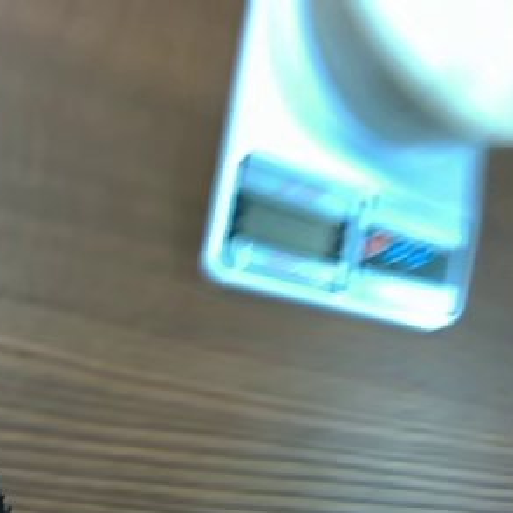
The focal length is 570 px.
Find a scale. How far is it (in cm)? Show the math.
Location: (344, 218)
Endpoints: (328, 307), (375, 51)
Size in pixels = sqrt((375 - 328)**2 + (307 - 51)**2) = 260 px
Real size ~ 12.3 cm
Depth = focal length * real size / size in pixels = 570 * 12.3 / 260 = 27.0 cm
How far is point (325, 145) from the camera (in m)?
0.287
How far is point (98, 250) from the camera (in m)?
0.260
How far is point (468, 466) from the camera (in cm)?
34.5
